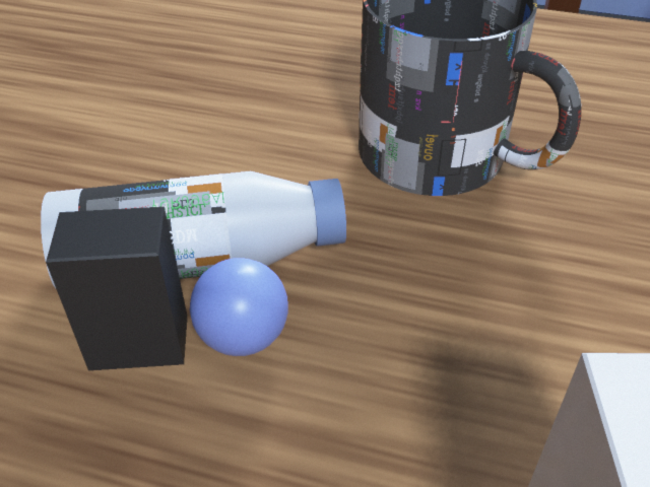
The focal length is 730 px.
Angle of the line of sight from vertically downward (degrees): 45
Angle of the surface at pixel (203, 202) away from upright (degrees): 69
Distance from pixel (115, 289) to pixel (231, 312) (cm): 4
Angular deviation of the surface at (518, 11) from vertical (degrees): 0
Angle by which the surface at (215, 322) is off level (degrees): 62
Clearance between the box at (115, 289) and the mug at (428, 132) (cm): 13
